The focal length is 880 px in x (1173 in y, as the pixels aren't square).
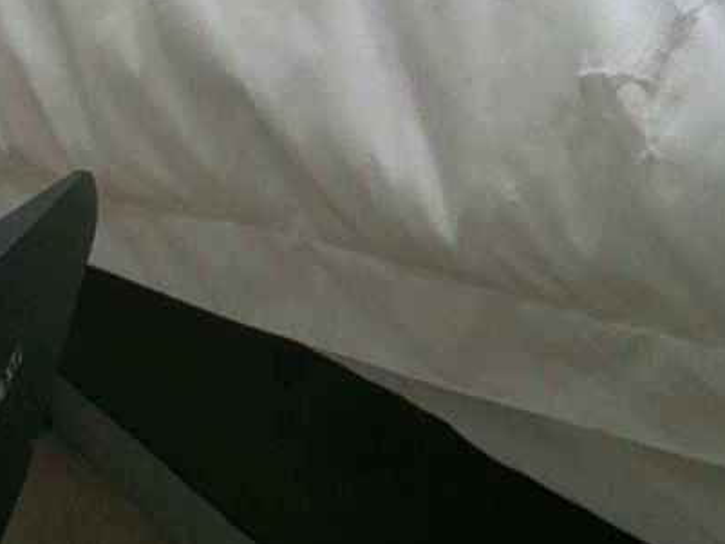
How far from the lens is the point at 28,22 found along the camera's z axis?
49.1cm

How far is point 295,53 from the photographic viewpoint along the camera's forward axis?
12.75 inches

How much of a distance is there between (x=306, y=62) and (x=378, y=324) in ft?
0.254

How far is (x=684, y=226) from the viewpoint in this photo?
22.5 centimetres

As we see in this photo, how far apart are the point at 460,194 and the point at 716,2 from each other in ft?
0.295

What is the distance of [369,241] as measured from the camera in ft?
1.028

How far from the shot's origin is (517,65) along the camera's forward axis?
0.257m

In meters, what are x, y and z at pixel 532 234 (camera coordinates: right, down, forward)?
(0.051, -0.009, 0.261)

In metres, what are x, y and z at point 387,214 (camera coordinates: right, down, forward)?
(0.009, -0.016, 0.299)

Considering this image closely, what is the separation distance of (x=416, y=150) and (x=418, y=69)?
0.020 m

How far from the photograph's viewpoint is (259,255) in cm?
36.8

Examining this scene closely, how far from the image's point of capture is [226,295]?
0.394m

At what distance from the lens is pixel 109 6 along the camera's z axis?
1.370 feet

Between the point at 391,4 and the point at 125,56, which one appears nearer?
the point at 391,4

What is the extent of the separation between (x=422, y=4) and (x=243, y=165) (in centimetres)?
10.5

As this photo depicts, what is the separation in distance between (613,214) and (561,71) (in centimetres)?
3.4

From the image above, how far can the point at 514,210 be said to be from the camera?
264mm

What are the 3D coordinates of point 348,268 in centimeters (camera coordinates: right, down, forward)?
(-0.5, -0.2, 33.0)

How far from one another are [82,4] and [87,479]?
59.9 cm
